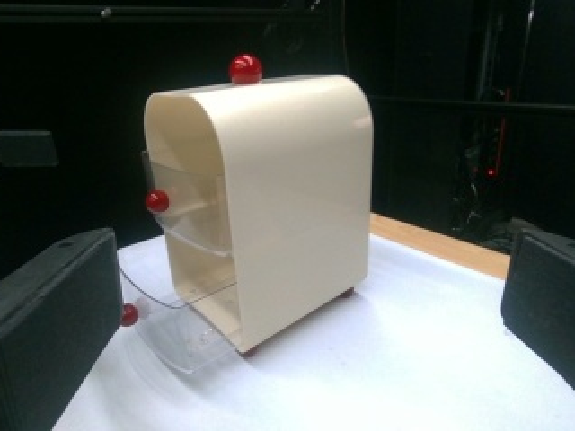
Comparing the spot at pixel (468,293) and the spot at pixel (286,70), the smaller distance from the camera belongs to the spot at pixel (468,293).
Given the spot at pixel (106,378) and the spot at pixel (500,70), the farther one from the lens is the spot at pixel (500,70).
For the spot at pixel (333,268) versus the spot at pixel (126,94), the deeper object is the spot at pixel (126,94).
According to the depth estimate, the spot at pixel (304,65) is 148.7 cm from the camera.
